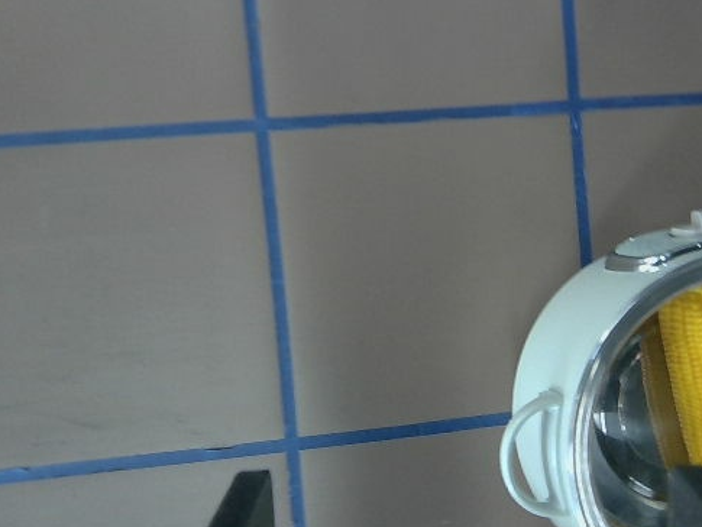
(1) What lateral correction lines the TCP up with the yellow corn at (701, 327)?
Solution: 178mm to the right
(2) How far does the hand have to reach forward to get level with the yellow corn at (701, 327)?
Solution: 281mm
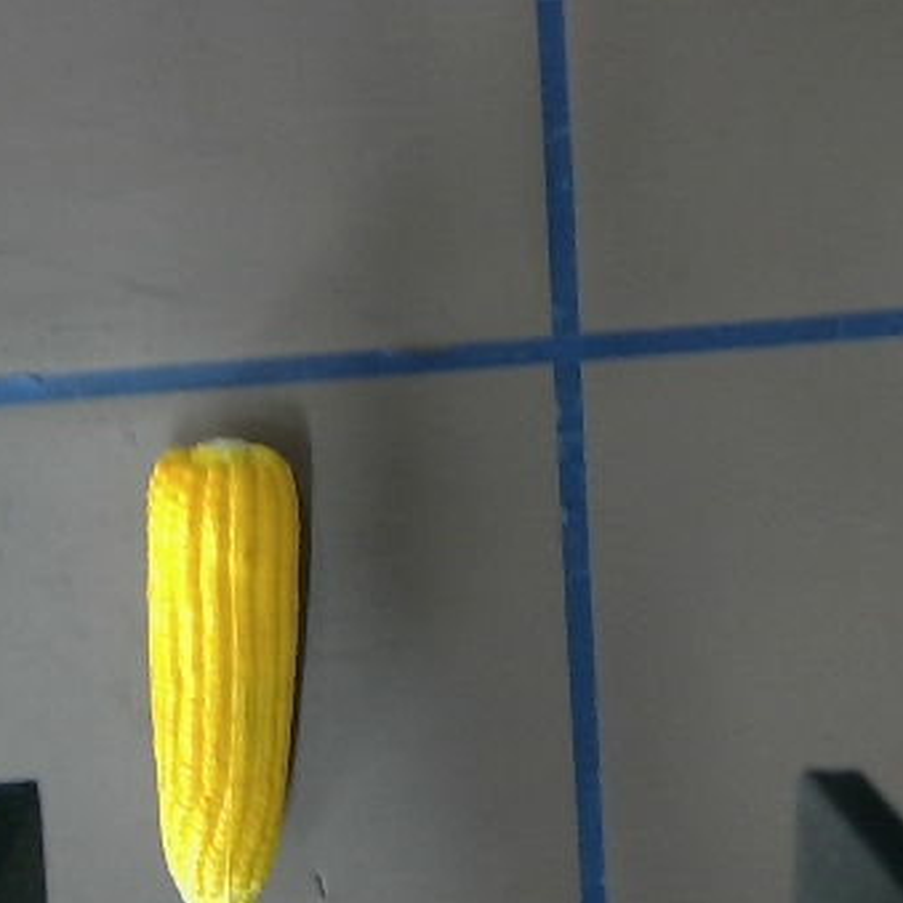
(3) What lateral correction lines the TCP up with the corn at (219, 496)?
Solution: 43mm to the left
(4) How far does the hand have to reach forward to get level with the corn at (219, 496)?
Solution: 242mm
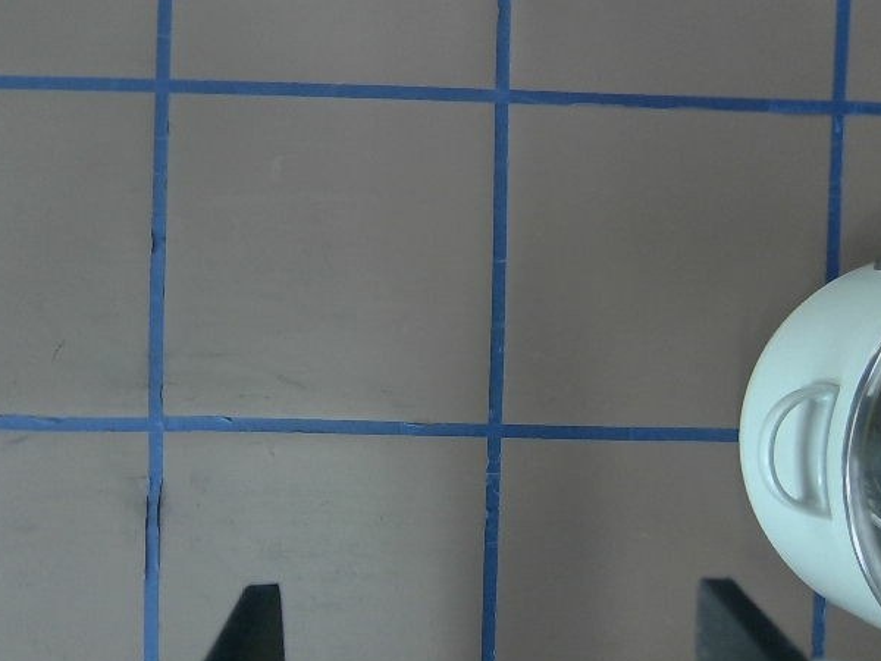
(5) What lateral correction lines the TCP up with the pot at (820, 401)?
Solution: 205mm to the right
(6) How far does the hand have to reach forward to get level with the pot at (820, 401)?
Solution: 220mm
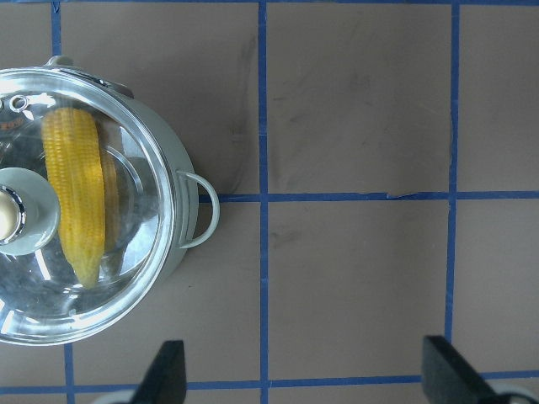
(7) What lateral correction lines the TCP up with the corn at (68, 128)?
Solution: 208mm to the left
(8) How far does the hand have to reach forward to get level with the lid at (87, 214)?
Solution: 225mm
